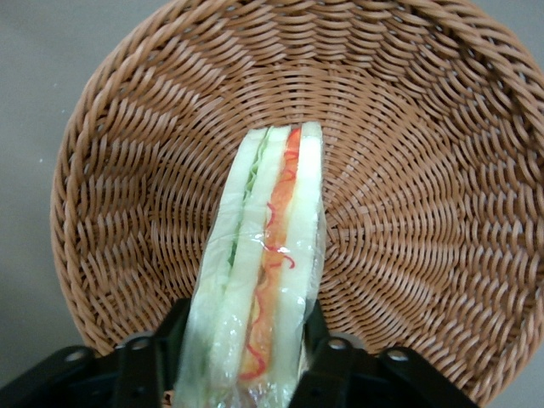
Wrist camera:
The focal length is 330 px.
How far back from the lens is pixel (406, 237)? Give it in metres. Just the number.
0.224
Work out how far pixel (418, 325) is from the camera's viewpoint. Give it in metres. Just the number.
0.236
what is distance of pixel (364, 14) to the camera
Give it in metres. Just the number.
0.169
Which object, pixel (427, 388) or pixel (239, 364), has more distance to the camera?
pixel (239, 364)
I need to know if pixel (184, 240) is closer than 0.38 metres to the camera. Return a boolean.
true
How far from the camera would you say pixel (388, 218) is? Give it in metres. Just the number.
0.222
